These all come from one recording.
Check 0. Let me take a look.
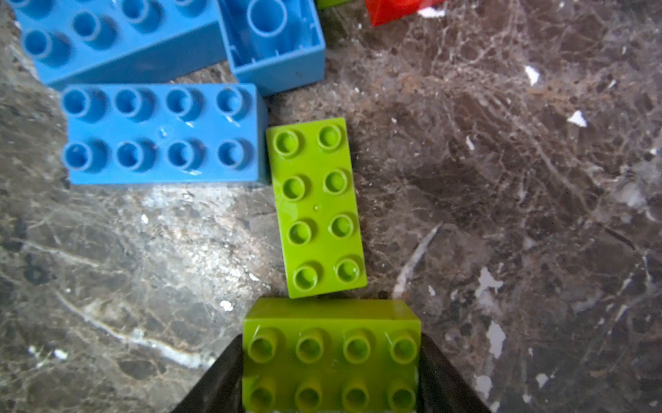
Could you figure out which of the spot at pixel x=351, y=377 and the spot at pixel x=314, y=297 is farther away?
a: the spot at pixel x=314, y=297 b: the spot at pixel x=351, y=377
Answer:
a
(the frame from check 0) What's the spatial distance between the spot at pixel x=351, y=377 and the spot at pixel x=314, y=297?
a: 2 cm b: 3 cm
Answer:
b
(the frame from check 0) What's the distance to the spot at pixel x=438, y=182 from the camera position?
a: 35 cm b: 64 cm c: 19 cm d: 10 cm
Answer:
d
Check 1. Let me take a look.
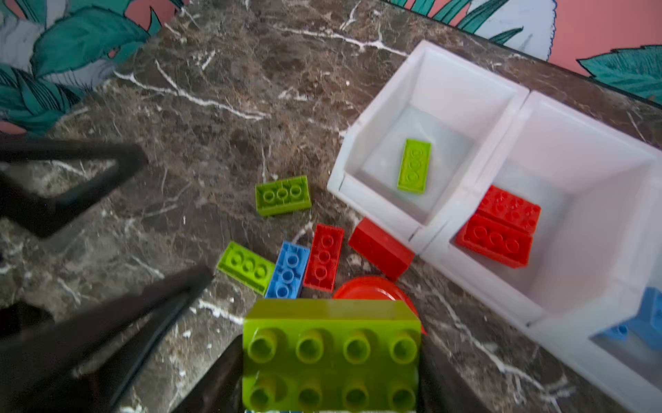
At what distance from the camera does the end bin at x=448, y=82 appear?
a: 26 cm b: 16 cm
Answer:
a
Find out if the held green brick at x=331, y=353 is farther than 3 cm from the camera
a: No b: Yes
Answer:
b
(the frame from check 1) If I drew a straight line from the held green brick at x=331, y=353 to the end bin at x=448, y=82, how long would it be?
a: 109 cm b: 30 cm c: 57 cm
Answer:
b
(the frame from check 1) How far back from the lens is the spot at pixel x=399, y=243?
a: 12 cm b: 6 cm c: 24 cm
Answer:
c
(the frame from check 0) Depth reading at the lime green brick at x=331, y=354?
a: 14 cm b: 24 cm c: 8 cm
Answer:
c
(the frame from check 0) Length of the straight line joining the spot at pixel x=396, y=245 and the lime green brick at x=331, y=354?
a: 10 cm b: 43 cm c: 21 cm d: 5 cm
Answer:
d
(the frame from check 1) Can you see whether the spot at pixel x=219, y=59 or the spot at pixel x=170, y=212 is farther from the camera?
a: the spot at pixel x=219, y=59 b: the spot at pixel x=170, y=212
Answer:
a
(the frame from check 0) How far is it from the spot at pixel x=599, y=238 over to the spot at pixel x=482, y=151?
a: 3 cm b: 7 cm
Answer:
b
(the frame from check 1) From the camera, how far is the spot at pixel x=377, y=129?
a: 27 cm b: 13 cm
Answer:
a
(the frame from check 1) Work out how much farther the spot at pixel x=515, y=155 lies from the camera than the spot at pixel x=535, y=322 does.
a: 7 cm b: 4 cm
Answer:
a
